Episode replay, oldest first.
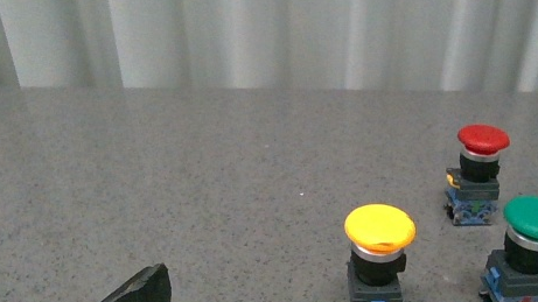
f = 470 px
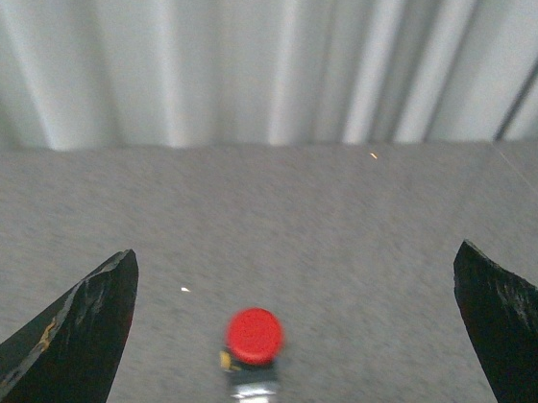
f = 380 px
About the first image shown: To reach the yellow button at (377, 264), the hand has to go right.
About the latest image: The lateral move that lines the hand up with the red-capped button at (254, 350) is 1 cm left.
